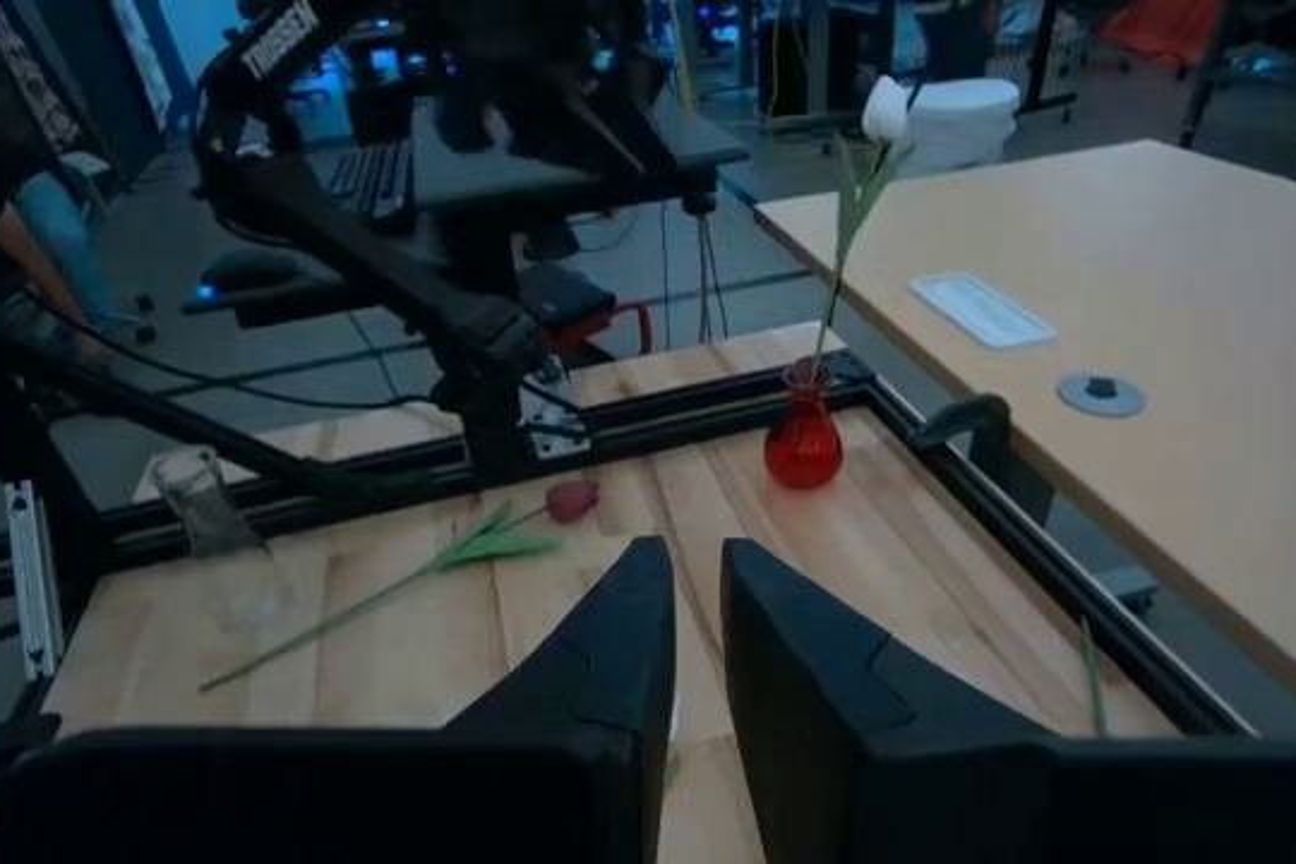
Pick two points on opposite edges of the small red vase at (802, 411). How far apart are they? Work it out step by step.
True size ≈ 10.9 cm
Edges: (802, 361), (802, 488)
Apparent size = 488 − 361 = 127 px
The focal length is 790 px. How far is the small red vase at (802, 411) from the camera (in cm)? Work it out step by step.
Distance = focal length × true size ÷ apparent size = 790 × 10.9 ÷ 127 = 67.8 cm
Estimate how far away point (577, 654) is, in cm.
7.1
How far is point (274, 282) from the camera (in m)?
1.014
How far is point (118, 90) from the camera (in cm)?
447.3
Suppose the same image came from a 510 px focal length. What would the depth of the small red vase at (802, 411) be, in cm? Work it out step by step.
Distance = focal length × true size ÷ apparent size = 510 × 10.9 ÷ 127 = 43.8 cm
